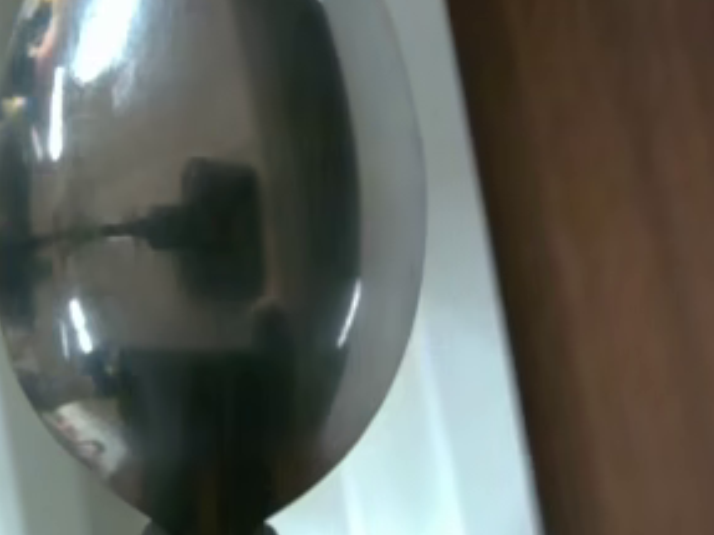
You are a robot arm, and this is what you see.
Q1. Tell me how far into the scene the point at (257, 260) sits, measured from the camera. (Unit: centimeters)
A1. 7.6 centimeters

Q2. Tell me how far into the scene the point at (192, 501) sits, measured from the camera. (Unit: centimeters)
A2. 7.9 centimeters

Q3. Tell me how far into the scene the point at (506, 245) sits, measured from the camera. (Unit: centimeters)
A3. 26.1 centimeters

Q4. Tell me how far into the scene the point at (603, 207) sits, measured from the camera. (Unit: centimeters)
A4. 27.3 centimeters

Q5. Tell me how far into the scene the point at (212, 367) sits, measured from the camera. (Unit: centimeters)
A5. 7.7 centimeters

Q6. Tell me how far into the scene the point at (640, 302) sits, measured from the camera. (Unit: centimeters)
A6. 27.6 centimeters

